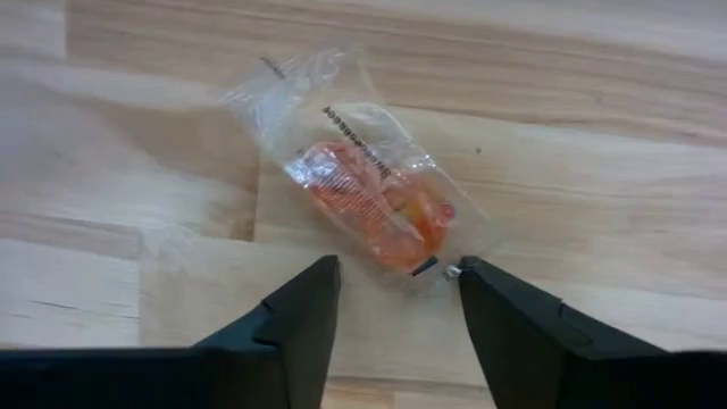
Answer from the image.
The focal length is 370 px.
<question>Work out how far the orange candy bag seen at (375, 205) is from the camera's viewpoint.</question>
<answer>10.4 cm</answer>
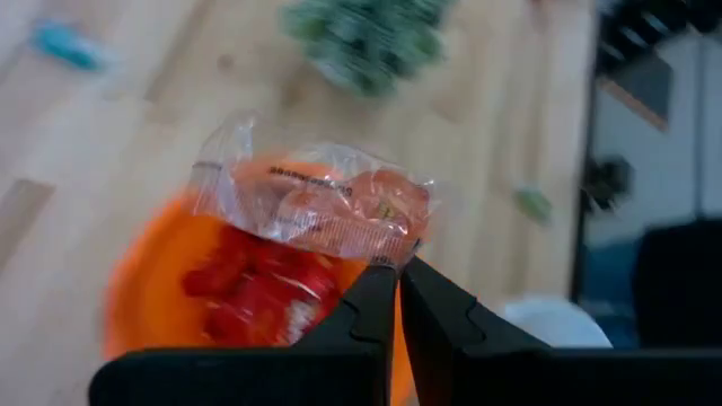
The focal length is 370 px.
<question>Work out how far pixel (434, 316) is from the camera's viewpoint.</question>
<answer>7.0 cm</answer>
